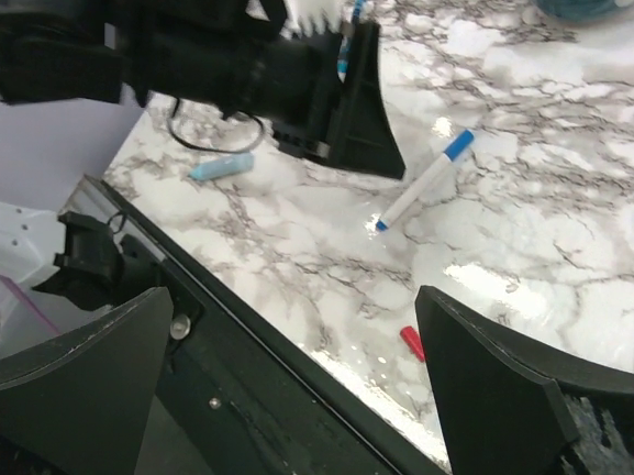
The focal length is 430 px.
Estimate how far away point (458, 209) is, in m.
0.389
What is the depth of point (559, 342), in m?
0.318
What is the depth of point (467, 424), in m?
0.101
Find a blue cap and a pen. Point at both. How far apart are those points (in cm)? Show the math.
Blue cap: at (464, 140), depth ≈ 40.0 cm
Pen: at (430, 176), depth ≈ 40.6 cm
Offset across the image ≈ 4.5 cm
Depth offset = 40.6 − 40.0 = 0.6 cm
Distance = √(offset across the image² + depth offset²) = √(4.5² + 0.6²) = 4.5 cm
